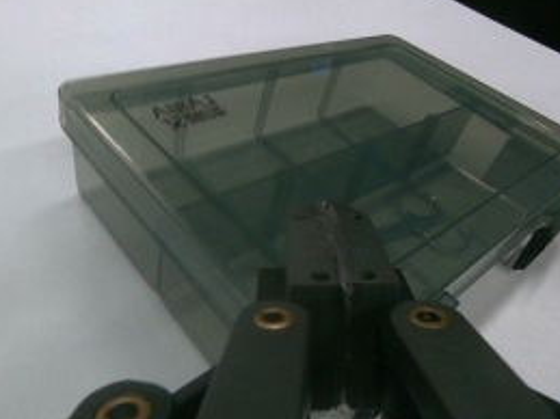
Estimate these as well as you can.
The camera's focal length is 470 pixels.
What's the depth of the point at (204, 163) in this frame? Use millimeters. Digits only. -> 223
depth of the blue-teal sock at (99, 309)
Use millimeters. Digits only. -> Not in the image.
Locate the lid with one point. -> (327, 130)
